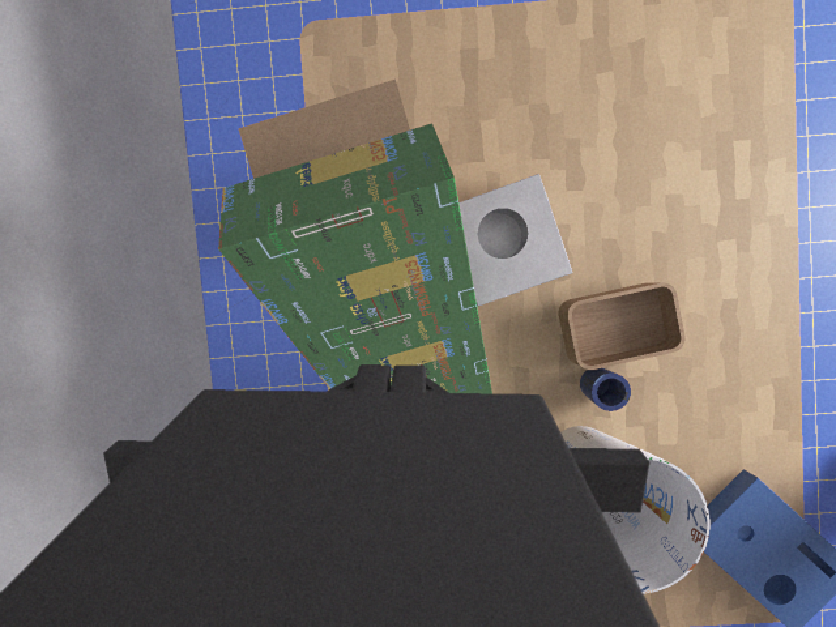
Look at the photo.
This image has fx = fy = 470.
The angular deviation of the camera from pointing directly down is 4°.
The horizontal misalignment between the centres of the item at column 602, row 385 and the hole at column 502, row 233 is 15.4 centimeters.
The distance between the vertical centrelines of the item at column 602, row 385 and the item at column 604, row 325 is 5.4 centimeters.
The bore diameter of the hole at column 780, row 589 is 2.7 centimeters.
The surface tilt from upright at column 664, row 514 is 8°.
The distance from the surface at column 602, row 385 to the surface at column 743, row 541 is 17.3 centimeters.
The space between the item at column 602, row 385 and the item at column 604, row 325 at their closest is 0.4 centimeters.
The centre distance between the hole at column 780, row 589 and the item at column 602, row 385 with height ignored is 22.9 centimeters.
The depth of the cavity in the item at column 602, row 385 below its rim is 3.2 centimeters.
